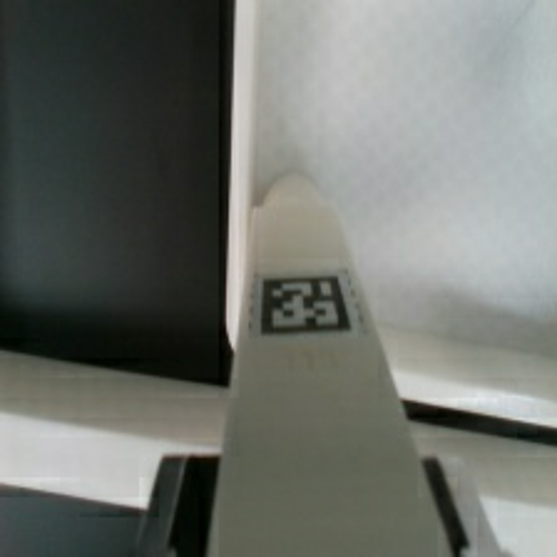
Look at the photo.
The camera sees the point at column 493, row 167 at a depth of 6.6 in.
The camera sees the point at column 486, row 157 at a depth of 6.6 in.
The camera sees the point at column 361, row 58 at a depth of 6.3 in.
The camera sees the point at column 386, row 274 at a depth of 7.0 in.
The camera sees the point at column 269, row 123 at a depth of 6.5 in.
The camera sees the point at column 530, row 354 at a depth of 7.2 in.
